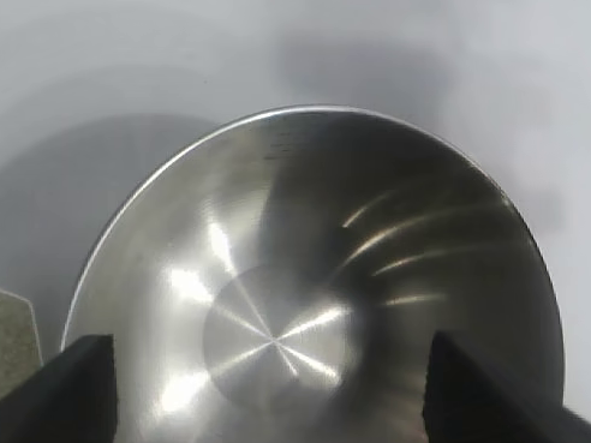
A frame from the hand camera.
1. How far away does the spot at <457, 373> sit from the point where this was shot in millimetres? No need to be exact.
106mm.
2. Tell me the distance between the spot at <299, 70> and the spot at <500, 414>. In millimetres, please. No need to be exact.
278mm.
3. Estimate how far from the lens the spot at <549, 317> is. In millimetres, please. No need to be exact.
283mm.
